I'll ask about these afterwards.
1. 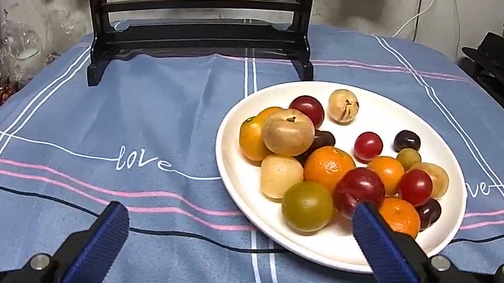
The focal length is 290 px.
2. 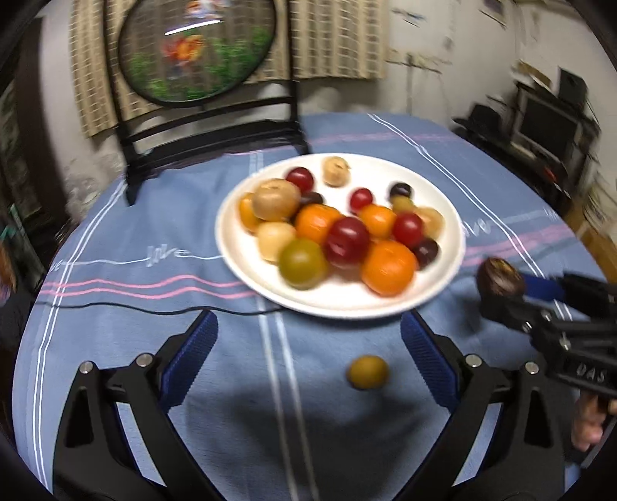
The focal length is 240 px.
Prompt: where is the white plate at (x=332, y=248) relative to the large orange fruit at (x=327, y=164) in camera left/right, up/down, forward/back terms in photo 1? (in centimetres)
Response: right by 0.0cm; down by 6.2cm; back by 2.7cm

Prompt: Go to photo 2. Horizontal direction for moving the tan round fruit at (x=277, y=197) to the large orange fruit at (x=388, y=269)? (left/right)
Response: right

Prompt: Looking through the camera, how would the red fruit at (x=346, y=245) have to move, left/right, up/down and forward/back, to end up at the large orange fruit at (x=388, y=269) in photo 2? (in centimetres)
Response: right by 3.3cm; down by 1.7cm; forward by 0.2cm

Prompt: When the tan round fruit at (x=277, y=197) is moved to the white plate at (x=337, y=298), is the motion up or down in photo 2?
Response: down

